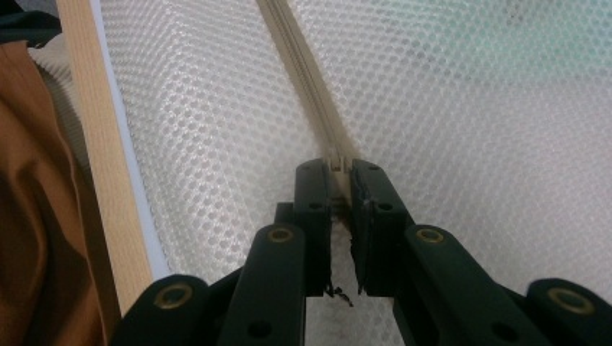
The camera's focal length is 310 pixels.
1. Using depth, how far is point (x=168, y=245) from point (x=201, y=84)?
70 mm
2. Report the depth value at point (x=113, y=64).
150 mm
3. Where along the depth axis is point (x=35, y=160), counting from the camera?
187 mm
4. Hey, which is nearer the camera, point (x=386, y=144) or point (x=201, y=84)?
point (x=386, y=144)
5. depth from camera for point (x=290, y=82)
128 mm
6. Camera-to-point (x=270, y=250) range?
66 mm
